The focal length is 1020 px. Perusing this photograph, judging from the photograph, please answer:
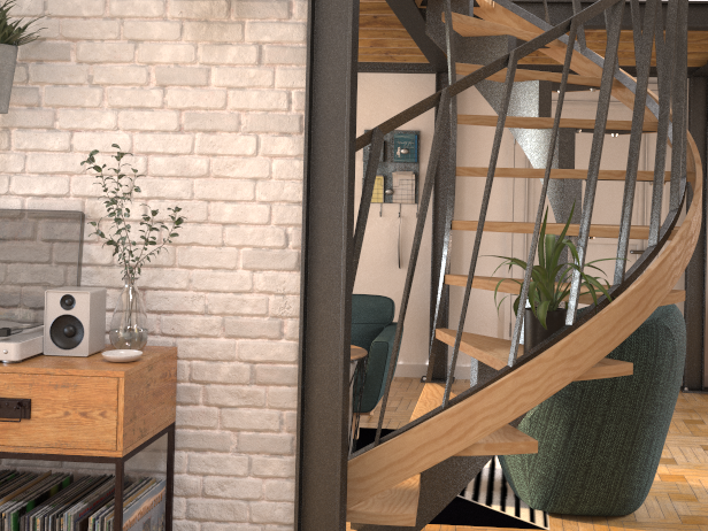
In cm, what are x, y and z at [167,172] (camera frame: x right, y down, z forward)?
(-59, -29, 325)

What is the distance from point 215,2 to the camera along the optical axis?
10.5ft

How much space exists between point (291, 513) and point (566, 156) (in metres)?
2.02

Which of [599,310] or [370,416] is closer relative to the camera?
[599,310]

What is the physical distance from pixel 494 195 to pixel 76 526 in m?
5.34

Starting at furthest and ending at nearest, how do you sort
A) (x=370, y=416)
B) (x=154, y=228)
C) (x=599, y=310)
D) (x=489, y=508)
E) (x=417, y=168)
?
(x=417, y=168) → (x=370, y=416) → (x=489, y=508) → (x=599, y=310) → (x=154, y=228)

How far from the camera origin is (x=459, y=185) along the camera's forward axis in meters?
7.81

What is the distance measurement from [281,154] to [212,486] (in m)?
1.06

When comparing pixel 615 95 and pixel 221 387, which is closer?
pixel 221 387

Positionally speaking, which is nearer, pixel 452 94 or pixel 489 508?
pixel 452 94

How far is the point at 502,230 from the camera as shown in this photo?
4.17 m

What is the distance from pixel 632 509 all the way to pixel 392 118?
93.2 inches

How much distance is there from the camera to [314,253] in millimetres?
3157

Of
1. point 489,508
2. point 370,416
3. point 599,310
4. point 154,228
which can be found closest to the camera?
point 154,228

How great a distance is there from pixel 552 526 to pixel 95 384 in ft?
8.00

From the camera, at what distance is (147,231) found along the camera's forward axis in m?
3.28

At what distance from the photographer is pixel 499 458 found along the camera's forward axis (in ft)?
15.9

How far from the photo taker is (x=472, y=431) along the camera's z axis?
10.8 ft

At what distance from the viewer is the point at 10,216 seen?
3336 millimetres

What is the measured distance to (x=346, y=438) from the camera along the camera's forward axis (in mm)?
3224

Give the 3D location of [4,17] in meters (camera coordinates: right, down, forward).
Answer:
(-1.06, -0.75, 3.12)

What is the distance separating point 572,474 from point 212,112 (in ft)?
7.85

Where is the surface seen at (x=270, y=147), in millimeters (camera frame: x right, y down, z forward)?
(-260, -369, 3197)
